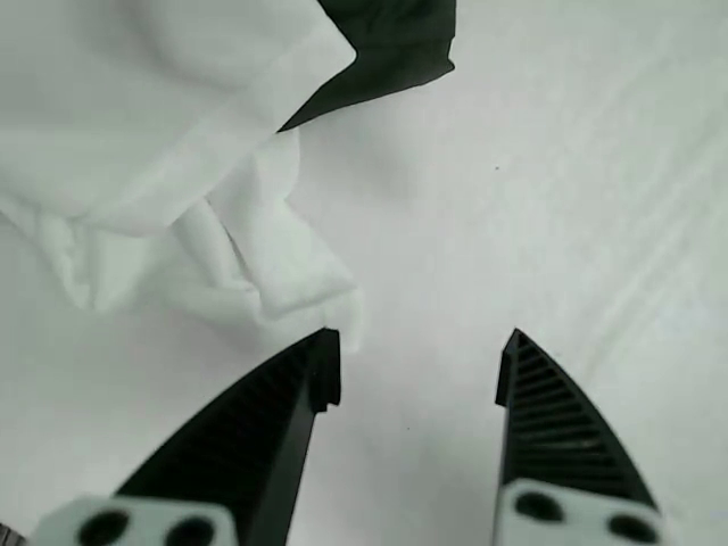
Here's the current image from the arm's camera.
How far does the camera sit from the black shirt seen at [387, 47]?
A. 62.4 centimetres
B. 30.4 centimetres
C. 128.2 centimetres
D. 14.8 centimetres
D
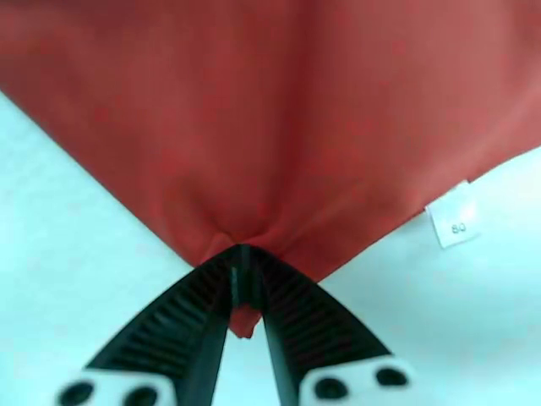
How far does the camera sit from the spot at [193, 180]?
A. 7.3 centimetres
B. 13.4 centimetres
B
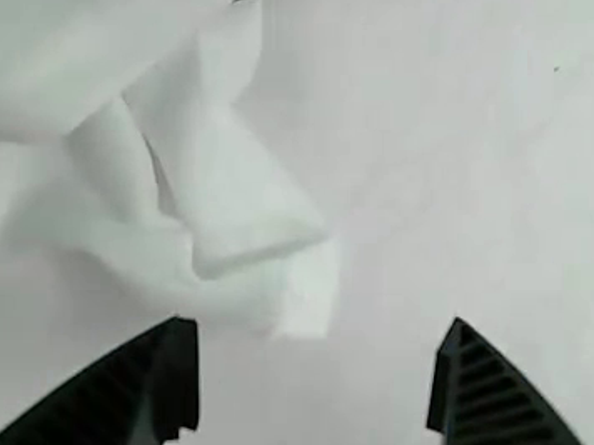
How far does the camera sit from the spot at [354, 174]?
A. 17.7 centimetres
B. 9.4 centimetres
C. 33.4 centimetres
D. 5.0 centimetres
A
